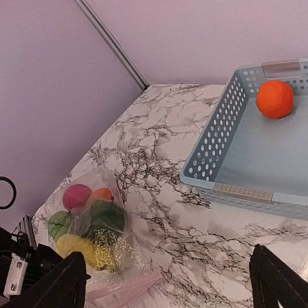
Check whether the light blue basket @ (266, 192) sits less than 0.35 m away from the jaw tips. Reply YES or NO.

YES

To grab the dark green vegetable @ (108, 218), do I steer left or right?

Left, judging by the image.

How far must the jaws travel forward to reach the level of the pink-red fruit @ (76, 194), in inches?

The pink-red fruit @ (76, 194) is 13.1 in ahead.

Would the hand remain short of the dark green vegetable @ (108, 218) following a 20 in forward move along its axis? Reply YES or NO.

NO

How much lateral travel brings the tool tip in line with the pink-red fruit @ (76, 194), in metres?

Estimate: 0.205 m left.

